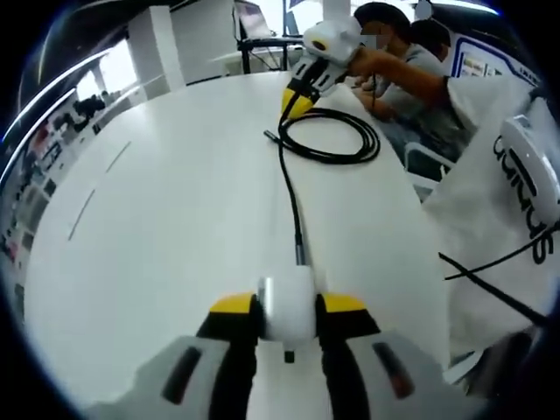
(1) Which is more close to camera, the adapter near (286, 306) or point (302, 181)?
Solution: The adapter near (286, 306)
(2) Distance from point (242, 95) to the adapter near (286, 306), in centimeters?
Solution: 47.3 cm
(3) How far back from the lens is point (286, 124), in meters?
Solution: 0.276 m
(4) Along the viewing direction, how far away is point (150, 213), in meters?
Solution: 0.187 m
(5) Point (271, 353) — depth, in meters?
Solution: 0.105 m
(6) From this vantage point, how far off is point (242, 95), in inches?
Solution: 15.7 in
